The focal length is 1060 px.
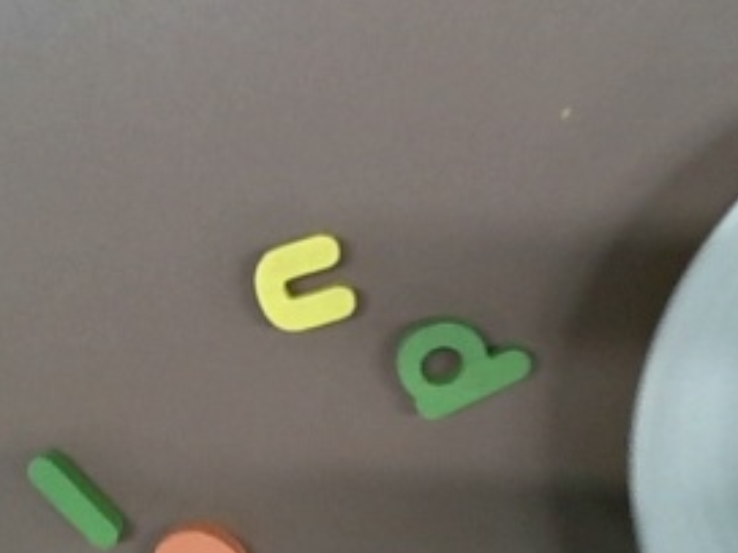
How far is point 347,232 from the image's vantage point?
0.282 m

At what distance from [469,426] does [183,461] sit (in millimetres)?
80

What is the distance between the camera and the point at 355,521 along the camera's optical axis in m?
0.297

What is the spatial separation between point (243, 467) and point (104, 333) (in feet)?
0.176

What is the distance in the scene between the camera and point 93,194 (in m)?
0.280

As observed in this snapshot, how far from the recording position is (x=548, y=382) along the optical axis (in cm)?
28.9

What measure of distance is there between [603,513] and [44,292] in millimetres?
165

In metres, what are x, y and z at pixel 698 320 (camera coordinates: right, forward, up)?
(0.082, 0.271, -0.011)

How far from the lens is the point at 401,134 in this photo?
0.909 feet

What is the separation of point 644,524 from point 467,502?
0.162ft

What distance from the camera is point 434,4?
0.271 meters

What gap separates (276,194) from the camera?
0.280 meters

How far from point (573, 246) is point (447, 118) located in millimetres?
47

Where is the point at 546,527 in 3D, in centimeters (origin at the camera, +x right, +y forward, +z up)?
(4.9, 29.7, -6.9)

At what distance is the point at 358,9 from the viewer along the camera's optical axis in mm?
271

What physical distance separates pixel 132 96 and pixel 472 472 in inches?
5.42

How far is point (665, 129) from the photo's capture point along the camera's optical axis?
27.7 cm

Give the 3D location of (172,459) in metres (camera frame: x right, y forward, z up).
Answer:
(-0.055, 0.293, -0.051)
